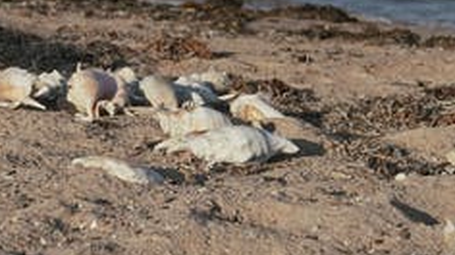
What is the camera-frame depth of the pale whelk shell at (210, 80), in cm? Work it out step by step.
Opposite edges: (183, 75), (227, 92)
Actual size parallel to the image plane ≈ 25.2 cm
Apparent size = √((227 - 183)² + (92 - 75)²) = 47 px
Focal length ≈ 1120 px
Distance from the camera = focal length · actual size / apparent size = 1120 · 25.2 / 47 = 600.5 cm
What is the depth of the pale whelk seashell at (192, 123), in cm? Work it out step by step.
Opposite edges: (158, 124), (230, 118)
Actual size parallel to the image plane ≈ 32.0 cm
Apparent size = √((230 - 158)² + (124 - 118)²) = 72 px
Distance from the camera = focal length · actual size / apparent size = 1120 · 32.0 / 72 = 497.8 cm
